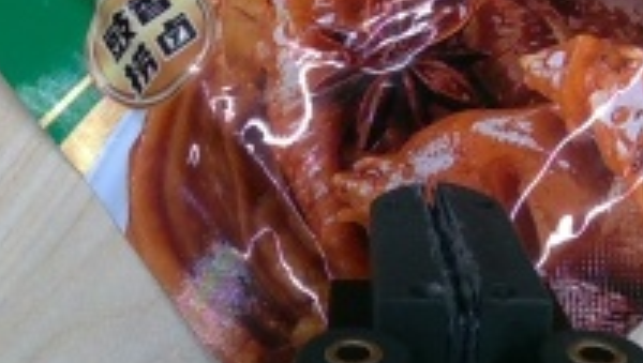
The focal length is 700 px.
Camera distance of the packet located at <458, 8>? About 12.2 cm from the camera.
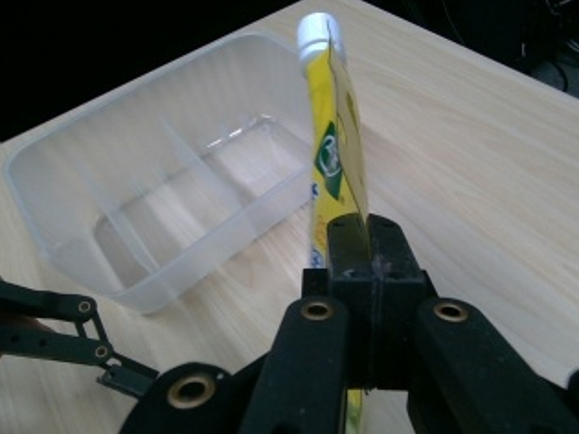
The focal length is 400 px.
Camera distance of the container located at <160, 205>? About 38.1 cm from the camera.
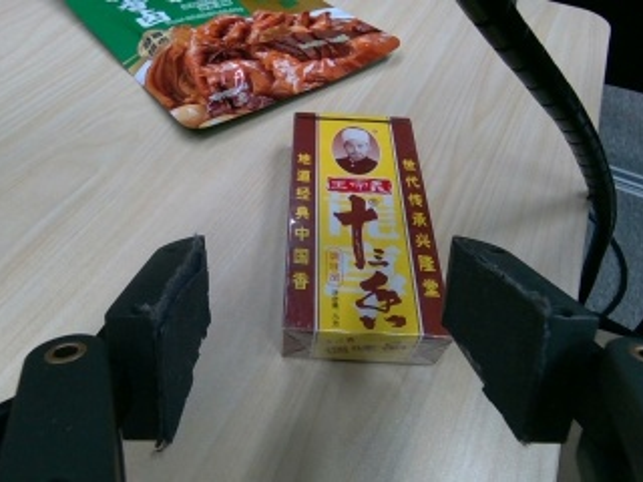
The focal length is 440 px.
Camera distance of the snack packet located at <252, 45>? About 27.6 cm from the camera.
